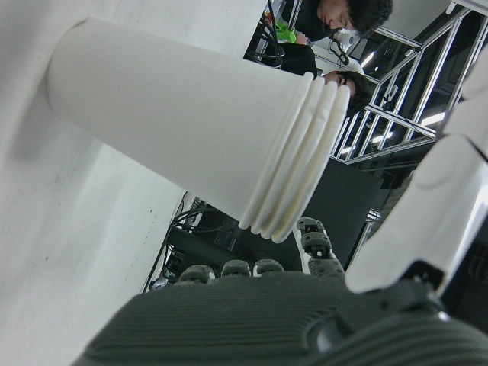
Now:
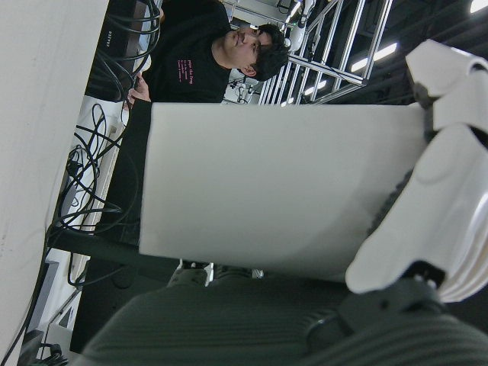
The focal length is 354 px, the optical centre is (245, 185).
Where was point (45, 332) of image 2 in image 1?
hidden
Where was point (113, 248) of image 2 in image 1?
[213, 249]
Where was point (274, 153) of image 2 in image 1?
out of view
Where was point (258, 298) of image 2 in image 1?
on the gripper
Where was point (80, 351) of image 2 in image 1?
hidden
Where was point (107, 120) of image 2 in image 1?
hidden
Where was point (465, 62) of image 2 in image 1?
out of view
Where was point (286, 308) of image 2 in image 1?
on the gripper
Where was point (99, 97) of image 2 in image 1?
hidden
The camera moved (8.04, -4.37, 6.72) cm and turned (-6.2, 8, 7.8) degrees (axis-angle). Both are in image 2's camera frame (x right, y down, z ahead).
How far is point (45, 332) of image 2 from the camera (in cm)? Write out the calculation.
Match in image 1: hidden, so can't triangulate
Depth by eye ~ 86.4 cm
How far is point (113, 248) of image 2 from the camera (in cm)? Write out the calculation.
Match in image 1: (213, 249)
Lens distortion: small
Without the rotation = (213, 249) rotated by (6.2, -8, -7.8) degrees = (170, 218)
Shift in x = 170 - 113 = 57 px
Pixels from centre = 170 - 245 = -75 px
Depth = (focal length * move right - pixels from centre * move ahead) / shift = (354 * 8.04 - (-75) * 6.72) / 57 = (2846.16 - (-504)) / 57 = 3350.16 / 57 = 58.8 cm
